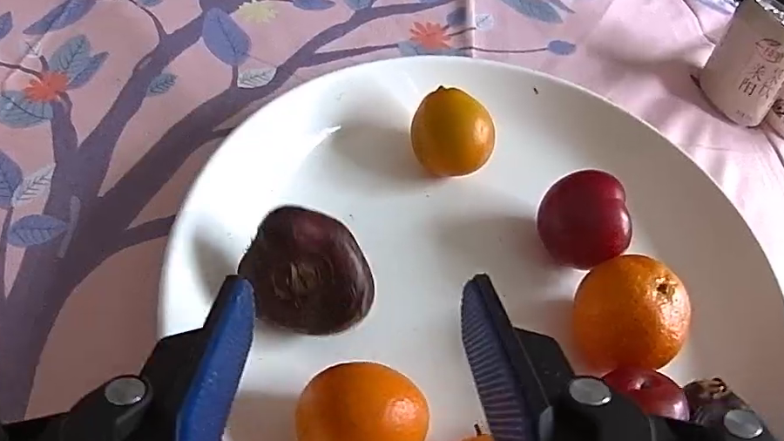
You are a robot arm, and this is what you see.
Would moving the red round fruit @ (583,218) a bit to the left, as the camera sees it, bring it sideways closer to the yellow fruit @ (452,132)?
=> yes
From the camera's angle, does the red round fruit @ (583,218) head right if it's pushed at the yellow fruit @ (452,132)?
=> no
